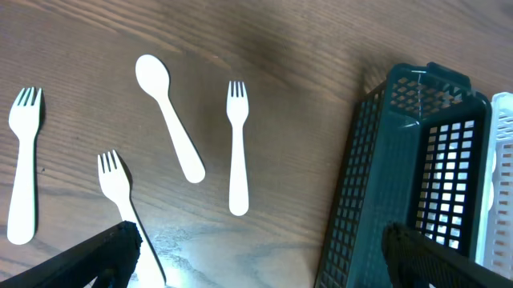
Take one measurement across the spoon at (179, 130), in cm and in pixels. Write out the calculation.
True size ≈ 16.0 cm
Edge pixels: (142, 56), (203, 178)
Size in the image = √((203 − 142)² + (178 − 56)²) = 136 px
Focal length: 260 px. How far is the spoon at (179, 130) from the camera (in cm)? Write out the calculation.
Distance = focal length × true size / size in the image = 260 × 16.0 / 136 = 30.6 cm
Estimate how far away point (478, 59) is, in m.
0.397
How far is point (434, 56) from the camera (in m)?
0.382
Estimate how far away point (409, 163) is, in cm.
34.7
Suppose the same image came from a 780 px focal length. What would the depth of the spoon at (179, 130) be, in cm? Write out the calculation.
Distance = focal length × true size / size in the image = 780 × 16.0 / 136 = 91.8 cm
